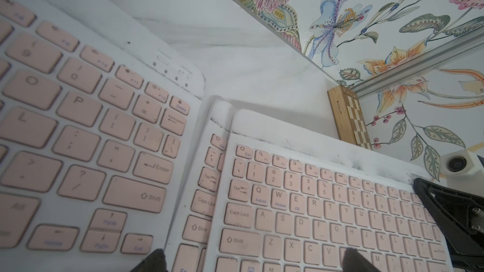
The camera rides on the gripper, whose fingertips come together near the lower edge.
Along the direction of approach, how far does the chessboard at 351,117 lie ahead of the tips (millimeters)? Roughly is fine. approx. 312 millimetres
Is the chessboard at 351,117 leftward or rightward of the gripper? right
